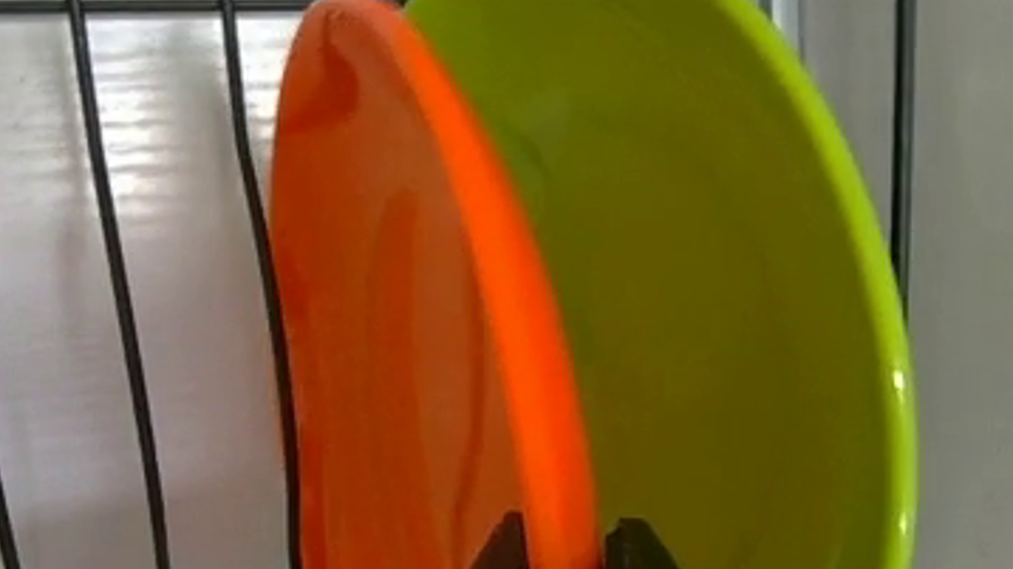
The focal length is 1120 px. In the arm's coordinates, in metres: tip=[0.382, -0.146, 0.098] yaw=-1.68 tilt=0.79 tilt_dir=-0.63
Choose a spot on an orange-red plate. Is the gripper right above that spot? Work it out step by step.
Orange-red plate: at (420, 454)
Going straight down, the gripper lands at: (478, 478)
Offset right in the image ≈ -0.004 m
Offset up in the image ≈ 0.001 m
Image right, in the arm's axes = (cos(yaw), sin(yaw)) = (cos(-1.68), sin(-1.68)) = (-0.109, -0.994)
Image up, in the arm's axes = (-sin(yaw), cos(yaw)) = (0.994, -0.109)
Move = offset right × image right + offset up × image up = -0.004 × (-0.109, -0.994) + 0.001 × (0.994, -0.109) = (0.001, 0.004) m
Goal = tip + move = (0.382, -0.146) + (0.001, 0.004) = (0.383, -0.142) m
Length of the move = √(0.001² + 0.004²) = 0.004 m
Lined up (within 0.02 m)? 0.004 < 0.02, so yes
